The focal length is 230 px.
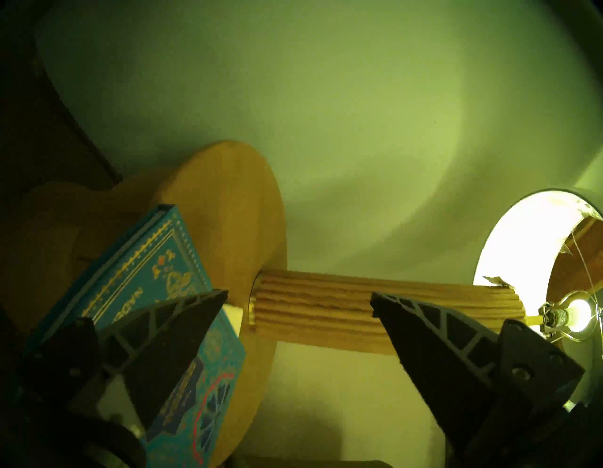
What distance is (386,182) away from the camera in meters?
0.576

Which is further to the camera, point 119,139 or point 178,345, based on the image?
point 119,139

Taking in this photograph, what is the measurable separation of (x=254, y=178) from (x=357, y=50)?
27.5 centimetres

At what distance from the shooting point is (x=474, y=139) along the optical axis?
427 mm

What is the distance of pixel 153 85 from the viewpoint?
43.5 centimetres

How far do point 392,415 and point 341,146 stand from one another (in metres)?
1.112

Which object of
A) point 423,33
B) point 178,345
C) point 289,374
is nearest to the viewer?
point 178,345

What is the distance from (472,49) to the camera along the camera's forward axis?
11.39 inches

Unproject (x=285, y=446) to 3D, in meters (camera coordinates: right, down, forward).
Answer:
(-0.060, 0.935, 0.863)

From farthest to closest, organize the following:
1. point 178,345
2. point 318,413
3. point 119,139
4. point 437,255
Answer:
1. point 318,413
2. point 437,255
3. point 119,139
4. point 178,345

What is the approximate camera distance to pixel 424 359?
0.072 metres

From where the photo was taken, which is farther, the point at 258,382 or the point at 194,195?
the point at 258,382

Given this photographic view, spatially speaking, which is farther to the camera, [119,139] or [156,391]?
[119,139]

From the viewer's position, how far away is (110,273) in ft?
0.357

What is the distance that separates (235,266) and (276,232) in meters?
0.191

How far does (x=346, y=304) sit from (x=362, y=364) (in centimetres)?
89.2

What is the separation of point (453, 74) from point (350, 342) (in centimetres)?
47.5

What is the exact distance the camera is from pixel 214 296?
104mm

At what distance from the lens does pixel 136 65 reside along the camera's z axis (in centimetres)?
39.6

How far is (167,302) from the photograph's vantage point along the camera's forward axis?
87 millimetres

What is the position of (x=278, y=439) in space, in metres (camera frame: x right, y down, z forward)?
(-0.095, 0.916, 0.882)

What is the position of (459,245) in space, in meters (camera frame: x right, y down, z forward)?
(0.565, 0.047, 0.760)

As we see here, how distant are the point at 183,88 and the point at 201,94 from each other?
3.9cm
